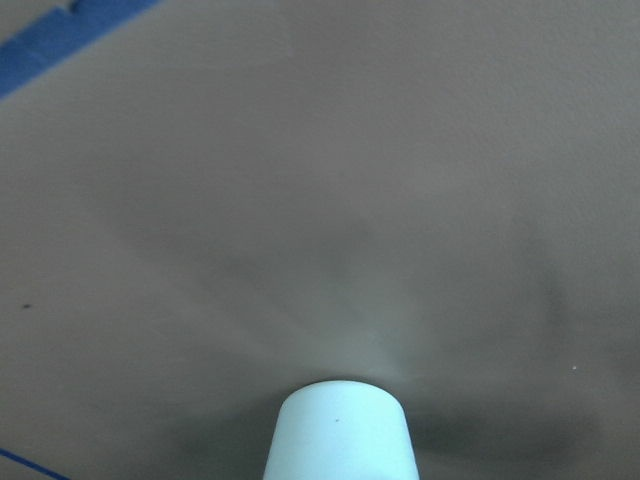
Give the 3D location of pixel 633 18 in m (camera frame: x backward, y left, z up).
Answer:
(-0.099, -0.067, 0.048)

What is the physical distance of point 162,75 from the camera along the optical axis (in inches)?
4.41

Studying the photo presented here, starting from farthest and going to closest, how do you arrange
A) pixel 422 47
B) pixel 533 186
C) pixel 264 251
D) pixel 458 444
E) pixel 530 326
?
pixel 458 444 → pixel 530 326 → pixel 264 251 → pixel 533 186 → pixel 422 47

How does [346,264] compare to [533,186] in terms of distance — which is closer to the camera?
[533,186]

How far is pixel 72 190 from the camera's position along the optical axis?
137mm

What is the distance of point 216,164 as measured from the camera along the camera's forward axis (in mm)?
129

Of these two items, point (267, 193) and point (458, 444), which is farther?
point (458, 444)

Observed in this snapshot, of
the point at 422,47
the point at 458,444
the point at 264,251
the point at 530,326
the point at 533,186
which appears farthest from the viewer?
the point at 458,444

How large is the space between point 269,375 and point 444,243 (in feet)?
0.337

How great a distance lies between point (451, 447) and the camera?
0.806ft

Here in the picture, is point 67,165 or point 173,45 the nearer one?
point 173,45

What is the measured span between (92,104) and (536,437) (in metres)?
0.243

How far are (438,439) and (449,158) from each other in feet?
0.563

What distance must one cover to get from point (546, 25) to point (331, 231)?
0.077 metres

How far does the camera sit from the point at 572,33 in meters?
0.102

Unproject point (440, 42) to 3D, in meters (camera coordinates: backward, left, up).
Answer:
(-0.104, -0.027, 0.045)

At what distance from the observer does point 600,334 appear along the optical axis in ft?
0.572

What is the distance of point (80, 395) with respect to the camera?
0.734 ft

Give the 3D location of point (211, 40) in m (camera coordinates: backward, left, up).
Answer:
(-0.106, 0.025, 0.046)

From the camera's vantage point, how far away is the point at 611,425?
222 mm

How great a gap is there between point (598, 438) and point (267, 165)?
22.1cm

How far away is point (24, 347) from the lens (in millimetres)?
196

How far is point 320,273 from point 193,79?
74 mm
